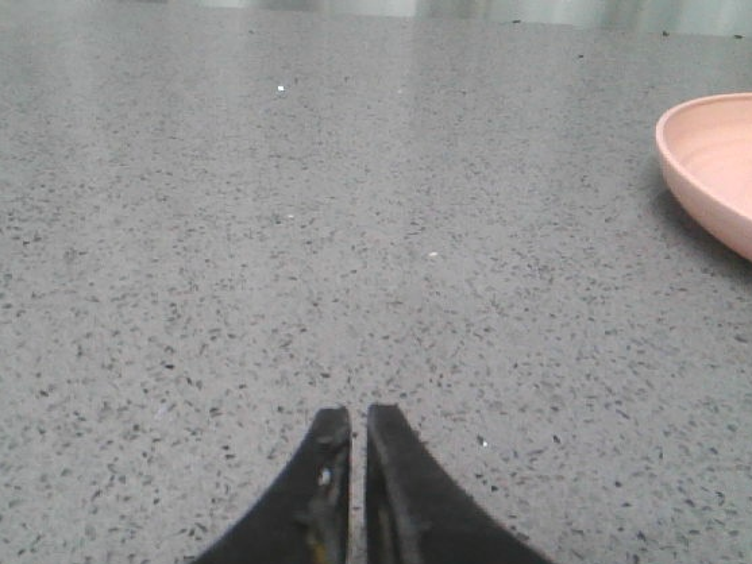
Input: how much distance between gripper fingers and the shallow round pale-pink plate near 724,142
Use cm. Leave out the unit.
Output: 31.6
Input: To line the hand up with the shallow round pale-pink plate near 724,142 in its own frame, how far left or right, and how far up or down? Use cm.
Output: 19.2 to the right; 2.5 up
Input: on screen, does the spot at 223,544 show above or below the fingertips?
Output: below
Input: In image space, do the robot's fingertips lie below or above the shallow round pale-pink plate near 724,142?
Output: below
